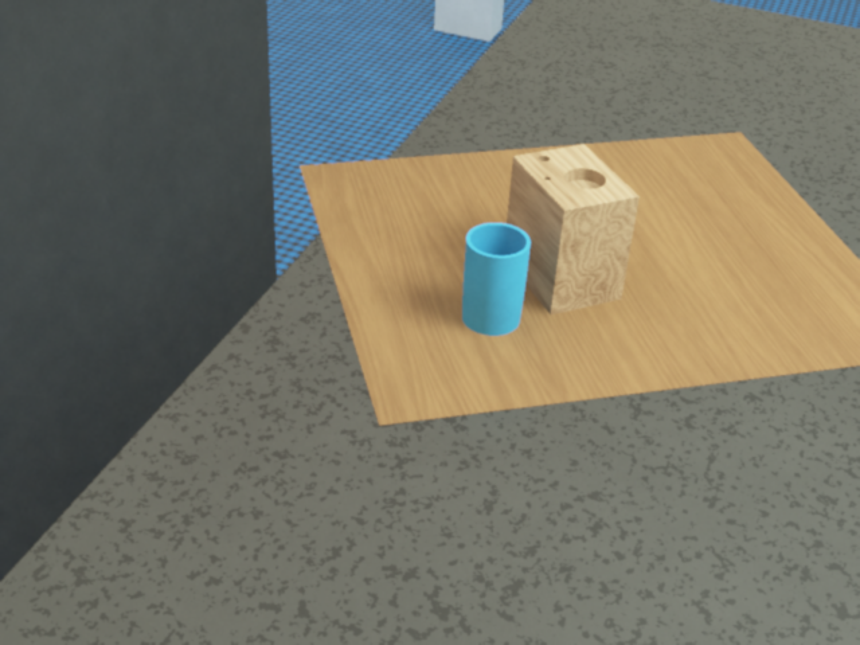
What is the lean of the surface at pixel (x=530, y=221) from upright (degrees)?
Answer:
Roughly 0°
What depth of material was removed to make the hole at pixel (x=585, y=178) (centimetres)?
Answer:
Roughly 0.8 cm
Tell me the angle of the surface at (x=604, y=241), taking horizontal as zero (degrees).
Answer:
Roughly 90°
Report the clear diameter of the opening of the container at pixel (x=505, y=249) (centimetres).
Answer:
Roughly 3.4 cm
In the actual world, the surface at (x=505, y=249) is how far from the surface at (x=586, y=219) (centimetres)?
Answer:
Roughly 5.2 cm
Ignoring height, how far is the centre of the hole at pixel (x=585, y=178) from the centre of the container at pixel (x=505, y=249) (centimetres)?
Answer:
Roughly 6.9 cm
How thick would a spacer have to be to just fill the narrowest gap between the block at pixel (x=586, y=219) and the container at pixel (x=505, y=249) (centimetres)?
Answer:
Roughly 1.8 cm
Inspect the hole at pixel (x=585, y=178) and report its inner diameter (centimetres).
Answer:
Roughly 2.5 cm
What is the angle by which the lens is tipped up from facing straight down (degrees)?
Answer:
Roughly 53°
